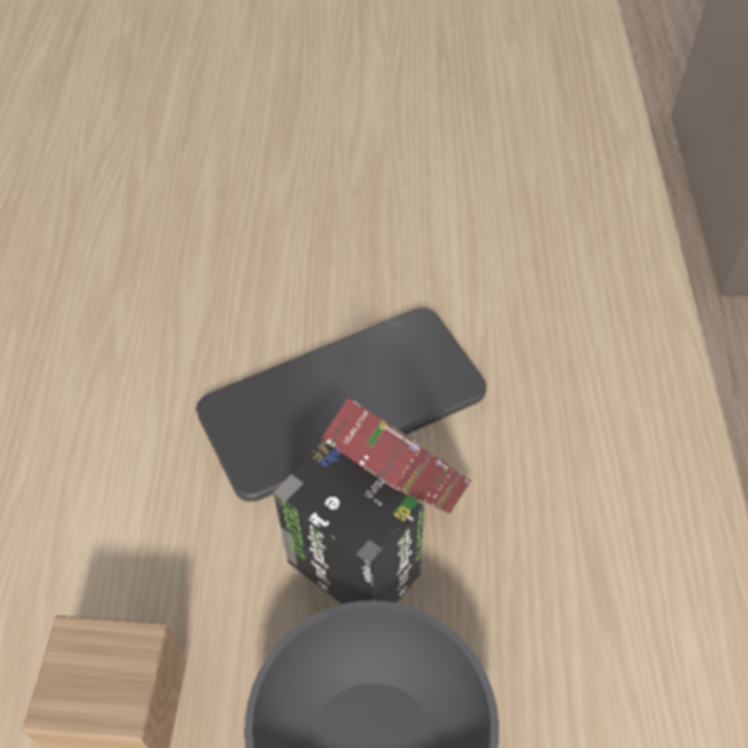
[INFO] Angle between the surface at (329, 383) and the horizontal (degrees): 0
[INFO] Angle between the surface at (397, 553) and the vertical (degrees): 0
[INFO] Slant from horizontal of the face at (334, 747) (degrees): 0
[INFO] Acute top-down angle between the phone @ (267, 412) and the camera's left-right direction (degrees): 27
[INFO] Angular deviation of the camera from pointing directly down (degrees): 36
